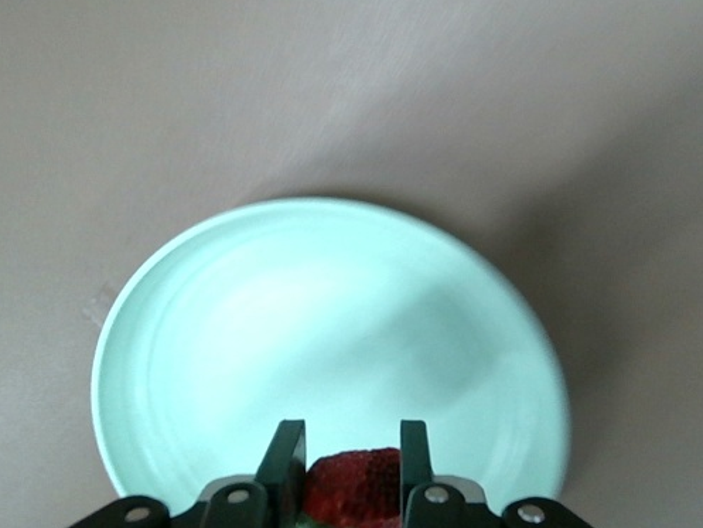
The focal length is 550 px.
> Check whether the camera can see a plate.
yes
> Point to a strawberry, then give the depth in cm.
(355,487), 15.0 cm
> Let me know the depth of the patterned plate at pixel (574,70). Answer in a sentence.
I can't tell, because I don't see any patterned plate.
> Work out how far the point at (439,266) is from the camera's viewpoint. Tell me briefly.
Roughly 21.0 cm from the viewpoint.
